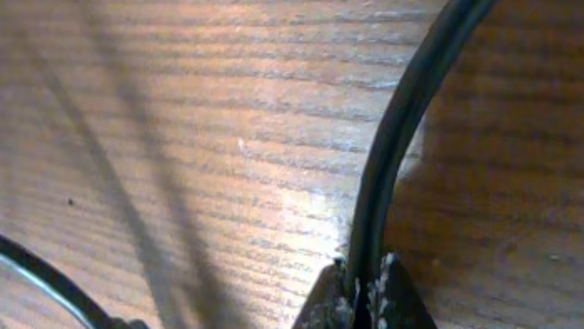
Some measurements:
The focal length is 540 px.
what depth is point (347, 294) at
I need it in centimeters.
approx. 8.9 cm
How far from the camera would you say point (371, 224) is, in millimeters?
approx. 87 mm
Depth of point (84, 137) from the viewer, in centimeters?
approx. 12.7 cm
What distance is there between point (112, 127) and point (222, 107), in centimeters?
approx. 3.2 cm
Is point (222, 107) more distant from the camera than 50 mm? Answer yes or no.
yes
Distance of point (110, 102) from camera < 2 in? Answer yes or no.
no
